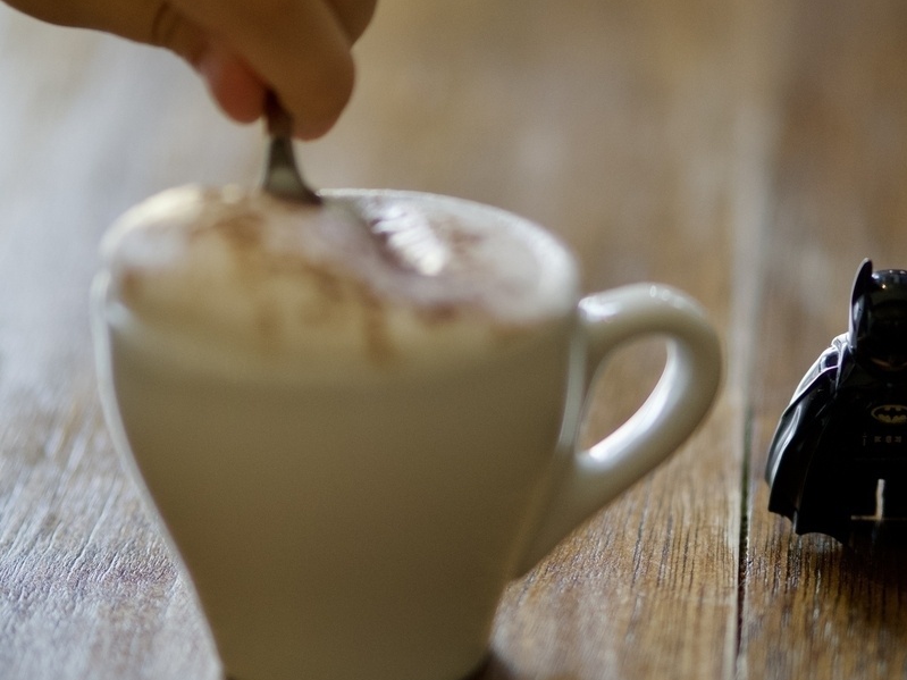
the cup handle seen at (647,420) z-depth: 32.4cm
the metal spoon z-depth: 31.0cm
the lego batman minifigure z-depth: 34.0cm
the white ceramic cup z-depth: 28.6cm
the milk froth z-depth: 28.5cm
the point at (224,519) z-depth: 29.1cm
